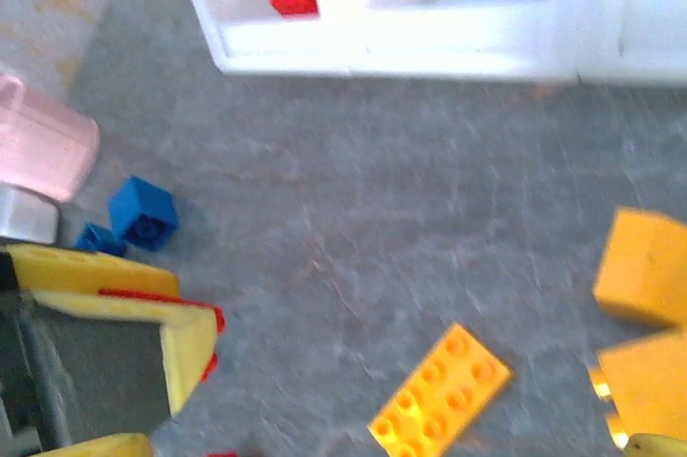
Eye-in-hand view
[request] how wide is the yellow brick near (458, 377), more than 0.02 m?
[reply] Yes.
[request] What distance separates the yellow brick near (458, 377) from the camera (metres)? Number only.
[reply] 0.195
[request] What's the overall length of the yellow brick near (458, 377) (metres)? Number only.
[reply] 0.062
